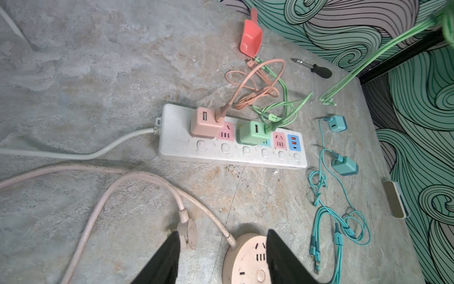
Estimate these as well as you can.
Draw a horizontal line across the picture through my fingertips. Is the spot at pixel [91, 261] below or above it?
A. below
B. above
A
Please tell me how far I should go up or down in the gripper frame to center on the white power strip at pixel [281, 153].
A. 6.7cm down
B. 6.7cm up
A
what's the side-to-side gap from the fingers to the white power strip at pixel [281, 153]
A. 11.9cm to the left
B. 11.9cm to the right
B
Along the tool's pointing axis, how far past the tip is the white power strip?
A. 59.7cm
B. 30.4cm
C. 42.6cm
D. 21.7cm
D
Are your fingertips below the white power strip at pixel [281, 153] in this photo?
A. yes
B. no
A
